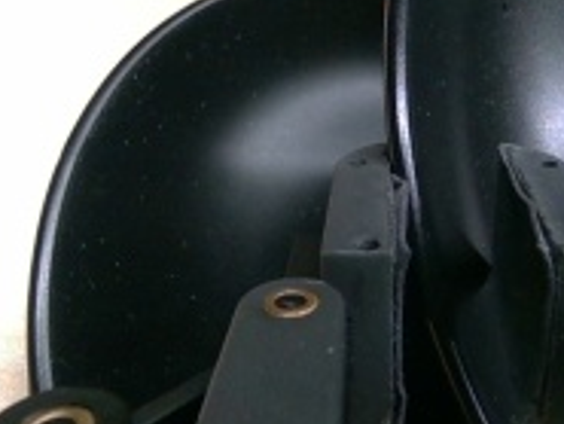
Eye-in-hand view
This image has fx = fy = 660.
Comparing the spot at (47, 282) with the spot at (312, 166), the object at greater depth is the spot at (312, 166).
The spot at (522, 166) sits 9.1 centimeters from the camera.
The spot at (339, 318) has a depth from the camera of 6.8 centimeters.
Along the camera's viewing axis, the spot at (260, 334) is 6.8 centimeters out.
